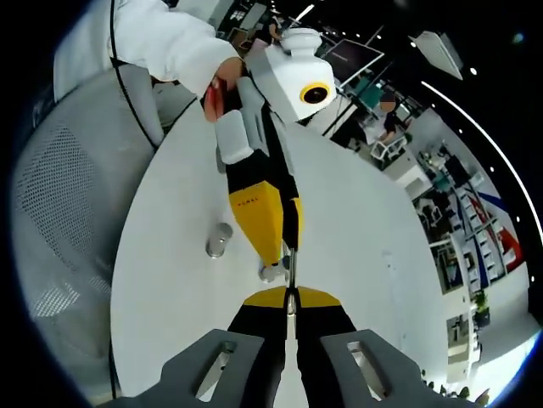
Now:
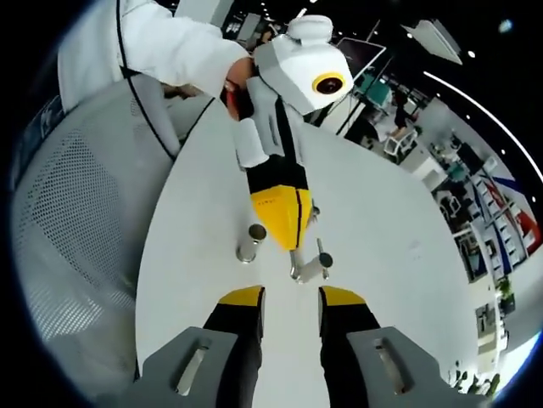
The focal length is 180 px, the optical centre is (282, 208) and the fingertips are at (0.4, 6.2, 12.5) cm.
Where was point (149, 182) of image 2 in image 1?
[130, 170]
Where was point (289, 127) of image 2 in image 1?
[275, 127]
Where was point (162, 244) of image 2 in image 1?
[138, 234]
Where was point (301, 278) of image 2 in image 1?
[267, 277]
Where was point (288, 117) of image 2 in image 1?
[273, 120]
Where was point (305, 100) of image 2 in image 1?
[290, 109]
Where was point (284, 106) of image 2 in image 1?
[270, 110]
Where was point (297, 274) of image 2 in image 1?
[264, 273]
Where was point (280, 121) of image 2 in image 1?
[265, 122]
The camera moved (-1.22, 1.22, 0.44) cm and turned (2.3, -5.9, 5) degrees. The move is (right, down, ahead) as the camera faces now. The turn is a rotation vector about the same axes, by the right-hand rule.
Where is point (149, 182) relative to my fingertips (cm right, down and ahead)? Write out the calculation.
Same point in image 1: (130, 170)
Lens distortion: noticeable, but triangulation still works here
With the camera's turn undone = (130, 170) rotated by (-2.3, 5.9, -5) degrees = (158, 192)
Shift in y = 192 - 182 = 10 px
Pixels from centre = 192 - 208 = -16 px
Depth = (focal length × move down - pixels from centre × move ahead) / shift = (180 × 1.22 - (-16) × 0.44) / 10 = (219.6 - (-7.04)) / 10 = 226.64 / 10 = 22.7 cm
Right of the camera ≈ -21.2 cm
Down from the camera ≈ -4.1 cm
Offset = (right, down, depth) - fingertips = (-21.2, -4.1, 22.7) - (0.4, 6.2, 12.5) = (-21.6, -10.3, 10.2) cm
Would closing now pinch that exact spot? no
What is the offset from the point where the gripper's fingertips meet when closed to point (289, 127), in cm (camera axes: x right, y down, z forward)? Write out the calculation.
Same point in image 1: (275, 127)
Lens distortion: too large to triangulate
Depth ≈ 14.7 cm
Right of the camera ≈ 0.6 cm
Down from the camera ≈ -7.1 cm
Offset = (right, down, depth) - fingertips = (0.6, -7.1, 14.7) - (0.4, 6.2, 12.5) = (0.2, -13.3, 2.2) cm
Would closing now pinch that exact spot? no
